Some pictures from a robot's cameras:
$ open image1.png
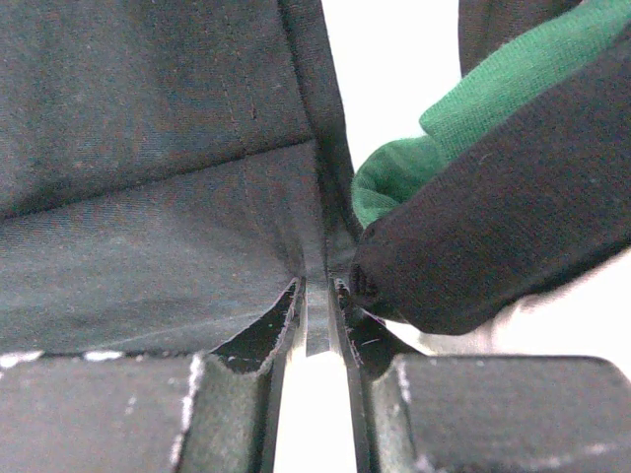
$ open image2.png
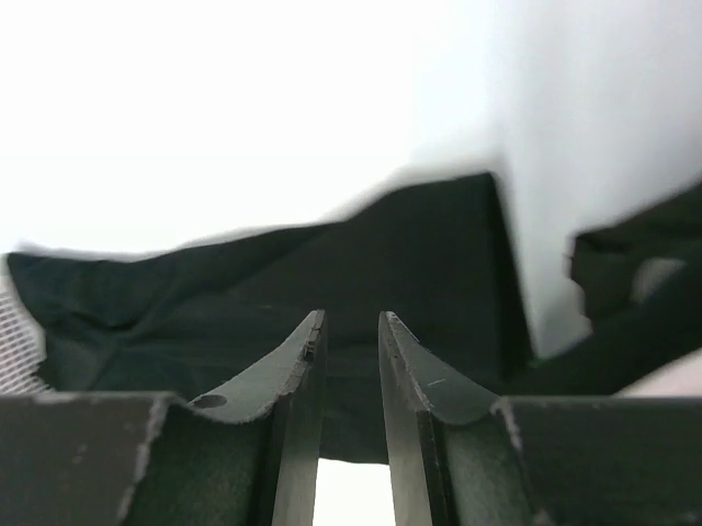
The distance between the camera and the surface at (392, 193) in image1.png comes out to 0.126 m.
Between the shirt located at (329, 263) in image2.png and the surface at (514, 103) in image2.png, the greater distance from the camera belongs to the shirt located at (329, 263) in image2.png.
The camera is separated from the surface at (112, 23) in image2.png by 0.373 m.
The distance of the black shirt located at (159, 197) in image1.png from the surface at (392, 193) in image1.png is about 0.074 m.
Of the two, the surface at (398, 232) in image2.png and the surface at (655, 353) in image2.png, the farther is the surface at (398, 232) in image2.png.
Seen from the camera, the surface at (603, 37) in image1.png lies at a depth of 0.066 m.
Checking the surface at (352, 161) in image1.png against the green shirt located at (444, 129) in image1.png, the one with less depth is the green shirt located at (444, 129) in image1.png.
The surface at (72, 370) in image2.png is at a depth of 0.580 m.
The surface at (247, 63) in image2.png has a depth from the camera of 0.310 m.
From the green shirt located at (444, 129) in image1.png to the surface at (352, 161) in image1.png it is 0.056 m.
